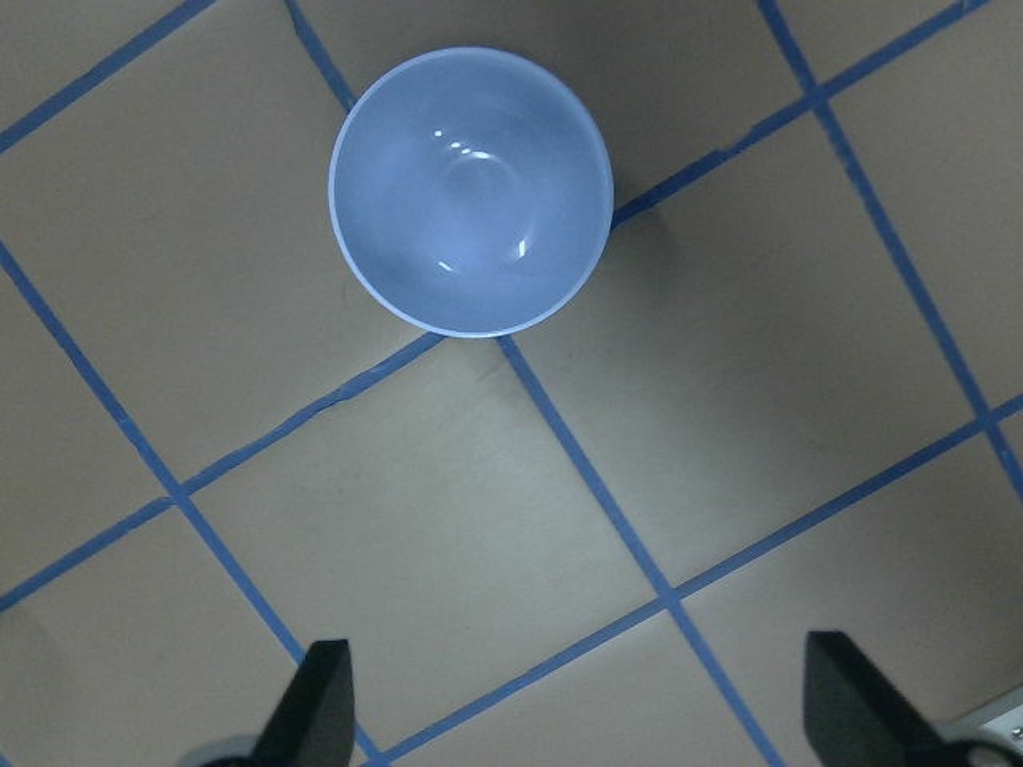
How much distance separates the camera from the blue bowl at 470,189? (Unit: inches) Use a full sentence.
The z-distance from the camera to the blue bowl at 470,189 is 17.6 in.
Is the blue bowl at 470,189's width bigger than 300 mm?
No
